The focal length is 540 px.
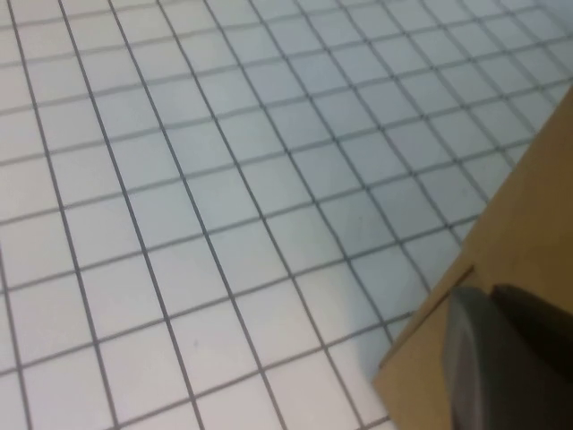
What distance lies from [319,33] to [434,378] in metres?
0.348

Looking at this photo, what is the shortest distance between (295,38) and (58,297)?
1.003 feet

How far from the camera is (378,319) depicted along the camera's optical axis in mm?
336

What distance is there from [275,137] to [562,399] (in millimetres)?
356

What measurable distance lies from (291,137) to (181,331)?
17.6 centimetres

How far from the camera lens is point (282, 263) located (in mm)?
350

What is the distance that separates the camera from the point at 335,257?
1.172 feet

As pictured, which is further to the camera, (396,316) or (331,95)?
(331,95)

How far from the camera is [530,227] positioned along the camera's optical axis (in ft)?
0.589

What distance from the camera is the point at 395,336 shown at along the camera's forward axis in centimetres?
32.9

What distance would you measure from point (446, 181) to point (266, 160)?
0.136 m

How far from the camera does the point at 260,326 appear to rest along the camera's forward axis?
0.323 metres

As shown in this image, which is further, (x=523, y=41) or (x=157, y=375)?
(x=523, y=41)

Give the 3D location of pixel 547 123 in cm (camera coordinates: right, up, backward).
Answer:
(8.2, 3.0, -16.7)

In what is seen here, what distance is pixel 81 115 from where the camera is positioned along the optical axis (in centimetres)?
40.6

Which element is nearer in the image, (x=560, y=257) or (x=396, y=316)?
(x=560, y=257)

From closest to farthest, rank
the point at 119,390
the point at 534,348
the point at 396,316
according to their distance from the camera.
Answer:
the point at 534,348
the point at 119,390
the point at 396,316

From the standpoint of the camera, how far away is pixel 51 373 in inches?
11.58

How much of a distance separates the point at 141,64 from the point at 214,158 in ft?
0.382

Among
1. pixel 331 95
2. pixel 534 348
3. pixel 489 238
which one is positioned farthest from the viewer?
pixel 331 95

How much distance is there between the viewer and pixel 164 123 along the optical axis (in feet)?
1.347

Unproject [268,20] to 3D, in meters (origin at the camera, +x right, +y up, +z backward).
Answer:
(-0.010, 0.185, -0.500)

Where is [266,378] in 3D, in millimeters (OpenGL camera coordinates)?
(-7, -89, -306)
